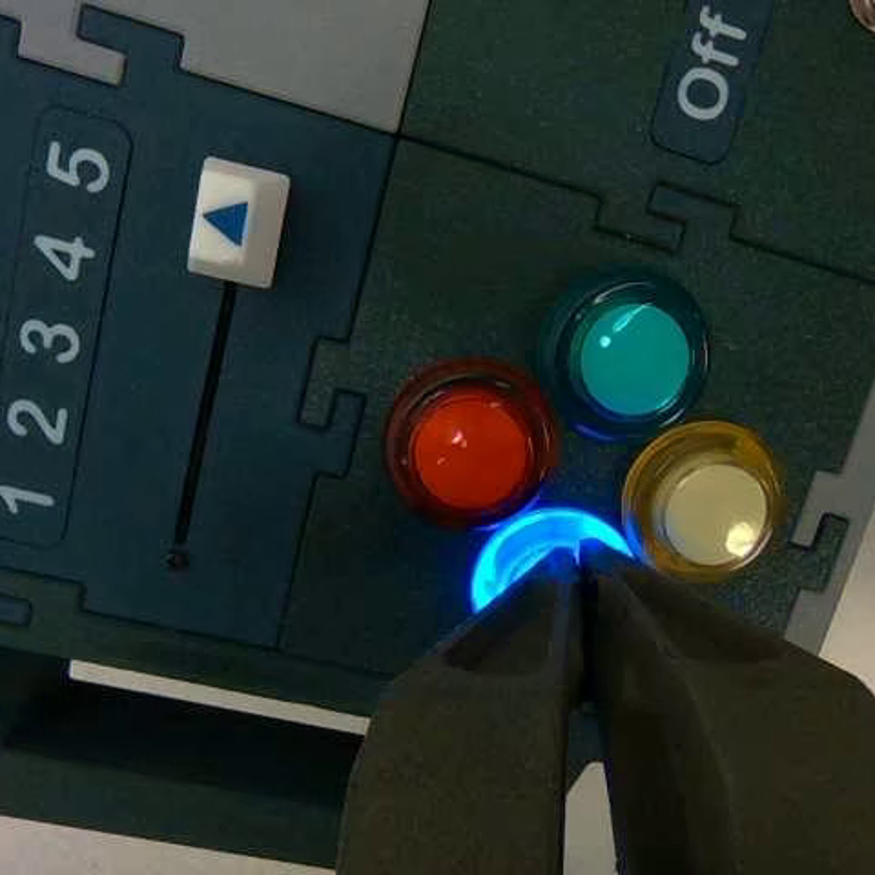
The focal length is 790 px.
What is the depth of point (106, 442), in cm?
14.2
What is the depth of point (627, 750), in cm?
10.9
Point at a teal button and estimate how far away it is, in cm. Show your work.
Location: (635, 354)
Edge pixels: (578, 360), (689, 360)
Span in the image = 689 - 578 = 111 px
True span ~ 2.0 cm
Depth = focal length * true span / span in the image = 790 * 2.0 / 111 = 14.2 cm
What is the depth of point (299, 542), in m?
0.151
